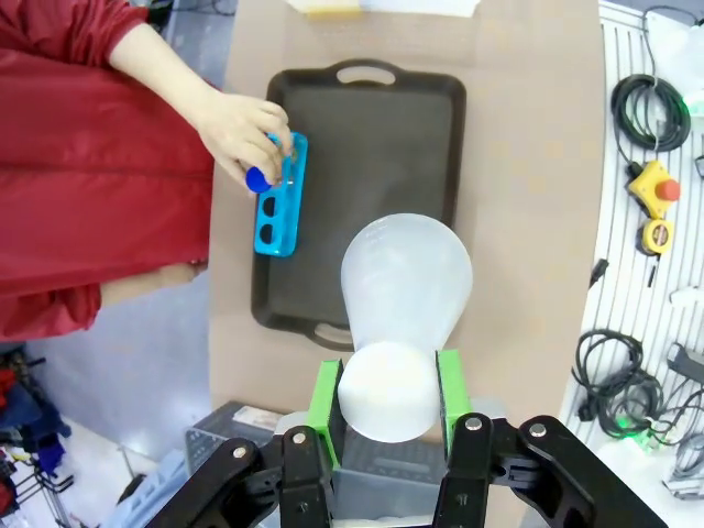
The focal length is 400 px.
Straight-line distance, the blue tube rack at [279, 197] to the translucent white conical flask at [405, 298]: 39 cm.
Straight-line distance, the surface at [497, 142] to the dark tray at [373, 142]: 18 cm.
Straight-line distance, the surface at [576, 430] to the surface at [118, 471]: 262 cm.
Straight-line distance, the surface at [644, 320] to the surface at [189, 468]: 86 cm.
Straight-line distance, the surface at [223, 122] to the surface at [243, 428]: 45 cm.
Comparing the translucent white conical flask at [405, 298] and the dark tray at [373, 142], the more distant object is the dark tray.
